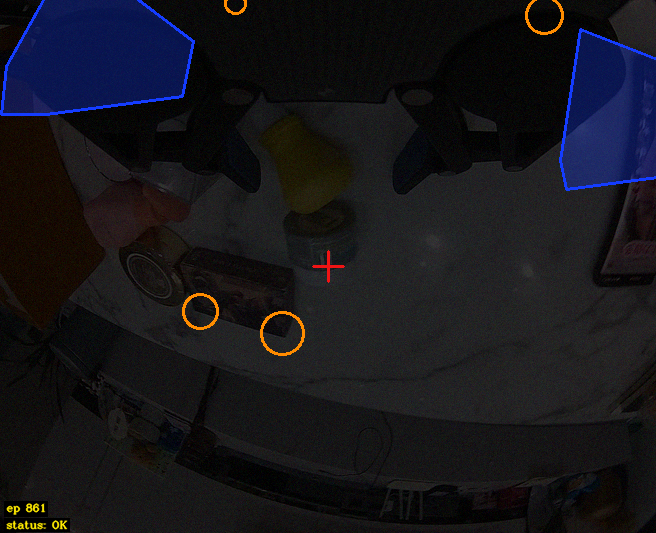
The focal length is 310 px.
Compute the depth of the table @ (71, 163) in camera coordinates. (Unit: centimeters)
about 20.7 cm
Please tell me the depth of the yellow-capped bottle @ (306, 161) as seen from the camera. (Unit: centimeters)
about 13.7 cm
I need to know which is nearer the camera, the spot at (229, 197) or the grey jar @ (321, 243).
the grey jar @ (321, 243)
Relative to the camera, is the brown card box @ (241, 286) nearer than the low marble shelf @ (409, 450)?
yes
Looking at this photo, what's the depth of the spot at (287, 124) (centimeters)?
about 13.9 cm
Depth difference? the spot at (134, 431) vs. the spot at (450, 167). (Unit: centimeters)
about 89.6 cm
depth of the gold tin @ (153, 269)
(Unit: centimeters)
about 22.2 cm
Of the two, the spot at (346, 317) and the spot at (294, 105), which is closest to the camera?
the spot at (294, 105)
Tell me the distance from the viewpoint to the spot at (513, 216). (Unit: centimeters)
about 15.7 cm
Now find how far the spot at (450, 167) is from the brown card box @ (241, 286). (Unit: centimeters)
about 16.6 cm
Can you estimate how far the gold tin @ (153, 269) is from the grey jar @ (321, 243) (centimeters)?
about 15.4 cm
